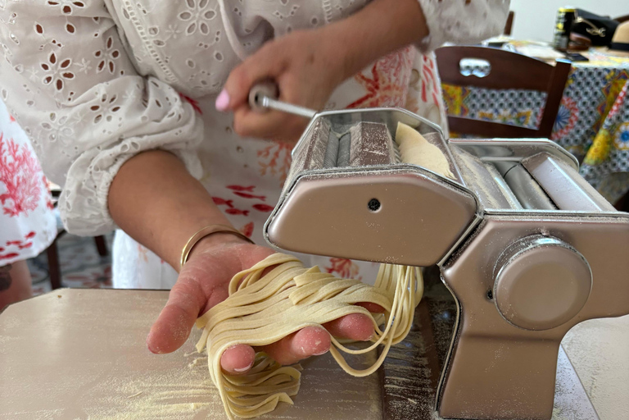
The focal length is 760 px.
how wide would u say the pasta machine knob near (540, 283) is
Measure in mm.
Something like 64 millimetres.

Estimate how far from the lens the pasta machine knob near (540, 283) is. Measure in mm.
512 millimetres, roughly.

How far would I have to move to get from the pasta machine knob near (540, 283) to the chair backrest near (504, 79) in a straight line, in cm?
Close to 102.7 centimetres.

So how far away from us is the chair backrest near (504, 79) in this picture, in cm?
The chair backrest near (504, 79) sits about 147.0 centimetres away.

